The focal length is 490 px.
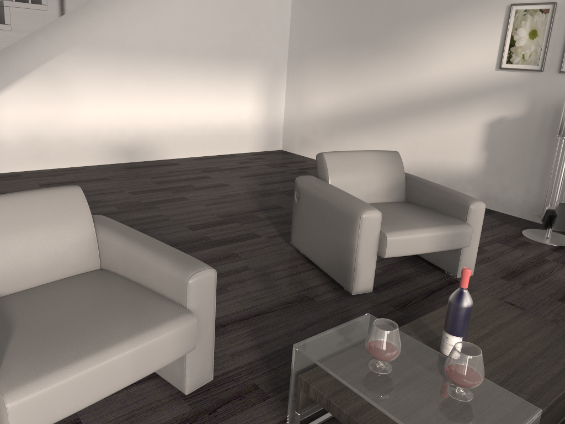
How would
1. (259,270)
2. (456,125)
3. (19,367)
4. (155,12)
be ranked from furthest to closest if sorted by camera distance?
(155,12) > (456,125) > (259,270) > (19,367)

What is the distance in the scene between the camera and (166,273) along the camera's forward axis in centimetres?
183

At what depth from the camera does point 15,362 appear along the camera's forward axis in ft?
4.59

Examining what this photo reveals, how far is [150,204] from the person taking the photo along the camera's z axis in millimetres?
4272

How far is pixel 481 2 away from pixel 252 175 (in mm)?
2915

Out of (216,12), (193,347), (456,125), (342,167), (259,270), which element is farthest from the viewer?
(216,12)

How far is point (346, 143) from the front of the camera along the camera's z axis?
6243 mm

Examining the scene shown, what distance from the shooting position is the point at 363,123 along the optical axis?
5.99 meters

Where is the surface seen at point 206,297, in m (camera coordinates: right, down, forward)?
(-0.28, 0.39, 1.83)

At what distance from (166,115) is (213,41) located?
1111mm

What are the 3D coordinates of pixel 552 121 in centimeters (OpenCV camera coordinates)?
(239, -64, 433)

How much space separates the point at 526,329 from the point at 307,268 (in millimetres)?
1408

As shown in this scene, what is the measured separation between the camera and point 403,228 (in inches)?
110

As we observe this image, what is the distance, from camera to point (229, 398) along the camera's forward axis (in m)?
1.93

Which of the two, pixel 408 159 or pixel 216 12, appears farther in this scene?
pixel 216 12

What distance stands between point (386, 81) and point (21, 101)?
3.91 m

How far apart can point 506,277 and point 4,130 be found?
4703 mm

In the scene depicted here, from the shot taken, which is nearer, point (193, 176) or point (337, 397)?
point (337, 397)

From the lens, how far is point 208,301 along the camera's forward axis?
1.84 metres

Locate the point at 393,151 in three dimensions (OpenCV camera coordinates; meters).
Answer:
(0.80, -0.30, 3.56)

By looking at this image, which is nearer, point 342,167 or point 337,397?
point 337,397

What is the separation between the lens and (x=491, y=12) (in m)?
4.62

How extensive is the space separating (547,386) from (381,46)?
458cm
